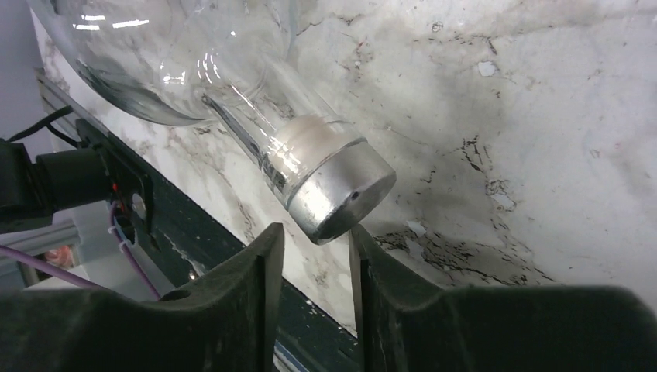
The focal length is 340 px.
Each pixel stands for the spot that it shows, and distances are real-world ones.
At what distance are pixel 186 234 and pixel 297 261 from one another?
0.152 meters

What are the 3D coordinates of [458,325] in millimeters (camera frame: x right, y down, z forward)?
(14, 15, 37)

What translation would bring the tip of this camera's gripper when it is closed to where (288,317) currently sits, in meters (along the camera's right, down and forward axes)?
(-0.024, 0.070, 0.083)

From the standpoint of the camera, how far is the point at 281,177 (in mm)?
112

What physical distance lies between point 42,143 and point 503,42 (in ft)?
2.390

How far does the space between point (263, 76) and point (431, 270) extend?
10.8 centimetres

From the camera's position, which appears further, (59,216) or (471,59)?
(59,216)

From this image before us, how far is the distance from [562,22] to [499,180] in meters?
0.050

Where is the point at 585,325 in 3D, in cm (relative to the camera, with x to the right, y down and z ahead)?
(2.5, 1.3, 3.2)

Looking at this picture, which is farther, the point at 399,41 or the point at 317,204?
the point at 399,41

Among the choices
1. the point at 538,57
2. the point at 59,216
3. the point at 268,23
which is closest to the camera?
the point at 538,57

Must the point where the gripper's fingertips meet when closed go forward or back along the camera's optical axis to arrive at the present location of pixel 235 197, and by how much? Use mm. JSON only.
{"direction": "forward", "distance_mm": 85}

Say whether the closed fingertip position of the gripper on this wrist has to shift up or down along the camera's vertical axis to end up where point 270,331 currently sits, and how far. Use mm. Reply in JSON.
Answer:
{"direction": "down", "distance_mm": 30}

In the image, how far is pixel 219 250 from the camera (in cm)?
27.5

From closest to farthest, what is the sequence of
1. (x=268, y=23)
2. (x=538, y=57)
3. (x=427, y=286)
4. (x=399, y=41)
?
(x=427, y=286) < (x=538, y=57) < (x=399, y=41) < (x=268, y=23)

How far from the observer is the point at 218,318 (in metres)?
0.064

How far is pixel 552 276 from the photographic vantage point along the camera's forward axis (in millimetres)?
114

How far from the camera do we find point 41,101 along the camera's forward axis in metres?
0.558

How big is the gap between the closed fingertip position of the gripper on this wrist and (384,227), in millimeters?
31

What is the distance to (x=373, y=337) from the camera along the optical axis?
82 millimetres

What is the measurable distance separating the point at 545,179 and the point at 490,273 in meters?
0.041

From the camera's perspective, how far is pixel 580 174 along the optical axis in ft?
0.331

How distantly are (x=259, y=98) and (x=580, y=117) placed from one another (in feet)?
0.356

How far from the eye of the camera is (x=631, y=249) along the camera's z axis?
0.098 metres

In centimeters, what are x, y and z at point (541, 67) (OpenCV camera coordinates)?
(6.4, -3.6, 10.0)

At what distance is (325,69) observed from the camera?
0.505ft

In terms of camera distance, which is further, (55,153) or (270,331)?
(55,153)
